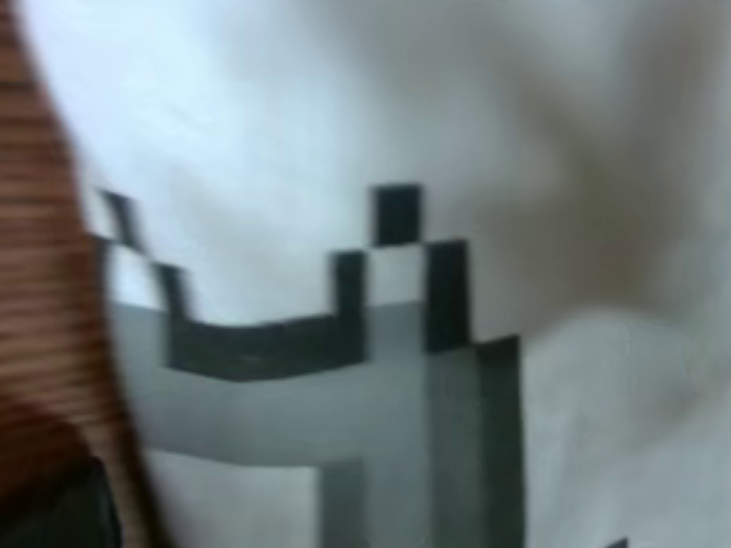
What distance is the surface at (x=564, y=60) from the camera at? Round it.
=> around 10 cm
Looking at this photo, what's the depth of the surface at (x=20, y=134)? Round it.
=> around 9 cm
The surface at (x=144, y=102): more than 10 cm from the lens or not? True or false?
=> false
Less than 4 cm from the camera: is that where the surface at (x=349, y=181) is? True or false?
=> false
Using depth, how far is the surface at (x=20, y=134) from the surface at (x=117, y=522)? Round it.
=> around 5 cm
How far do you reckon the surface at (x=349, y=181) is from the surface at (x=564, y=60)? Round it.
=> around 3 cm
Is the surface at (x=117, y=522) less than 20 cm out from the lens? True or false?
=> true
